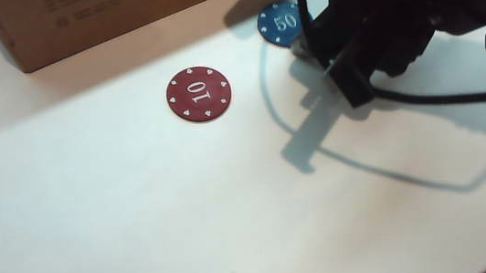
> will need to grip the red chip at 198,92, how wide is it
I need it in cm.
about 3.8 cm
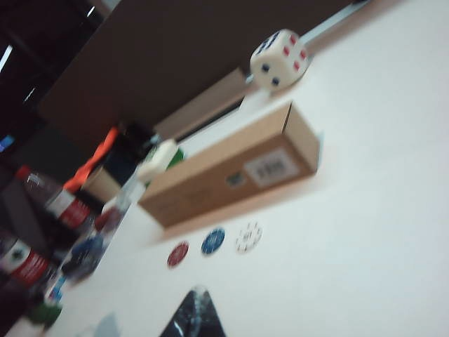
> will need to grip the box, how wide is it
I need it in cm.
about 8.8 cm
